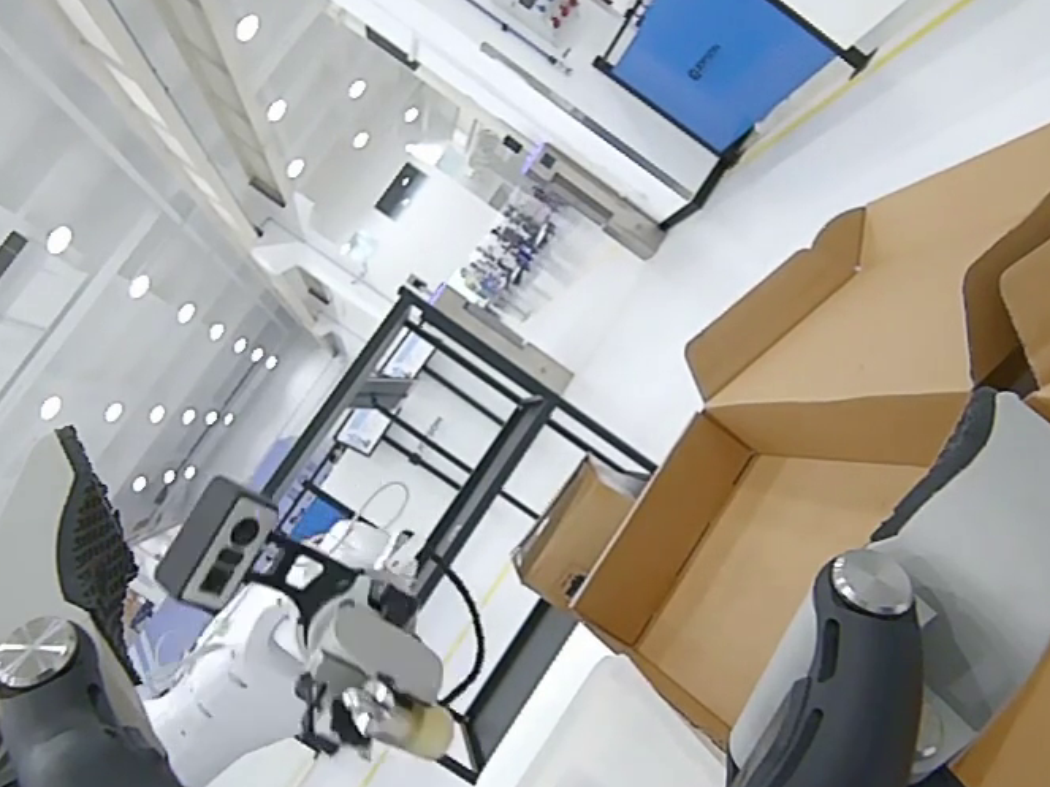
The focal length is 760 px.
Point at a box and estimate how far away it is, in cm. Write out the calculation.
Position in the image: (596, 496)
Edges: (533, 589), (612, 471)
Size in the image = √((612 − 533)² + (589 − 471)²) = 142 px
True size ≈ 29.5 cm
Depth = focal length × true size ÷ size in the image = 760 × 29.5 ÷ 142 = 157.9 cm
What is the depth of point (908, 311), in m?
0.524
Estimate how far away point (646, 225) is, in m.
4.770
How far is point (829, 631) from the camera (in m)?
0.076
